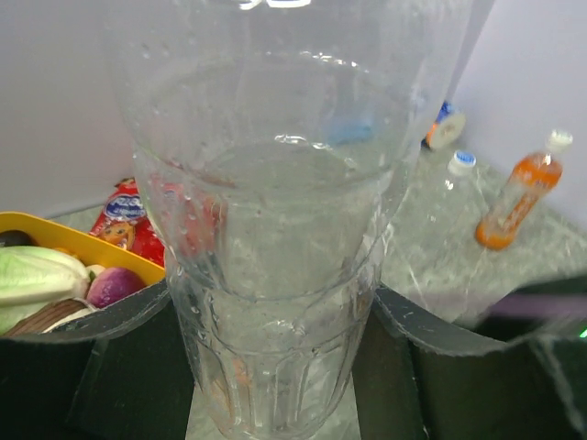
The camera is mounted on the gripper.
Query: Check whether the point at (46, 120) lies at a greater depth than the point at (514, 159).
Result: no
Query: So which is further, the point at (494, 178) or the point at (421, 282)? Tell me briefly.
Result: It would be the point at (494, 178).
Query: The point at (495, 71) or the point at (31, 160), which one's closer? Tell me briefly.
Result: The nearer one is the point at (31, 160).
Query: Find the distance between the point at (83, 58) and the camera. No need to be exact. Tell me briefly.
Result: Roughly 487 mm.
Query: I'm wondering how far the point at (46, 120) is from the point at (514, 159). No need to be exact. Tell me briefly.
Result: The distance is about 943 mm.
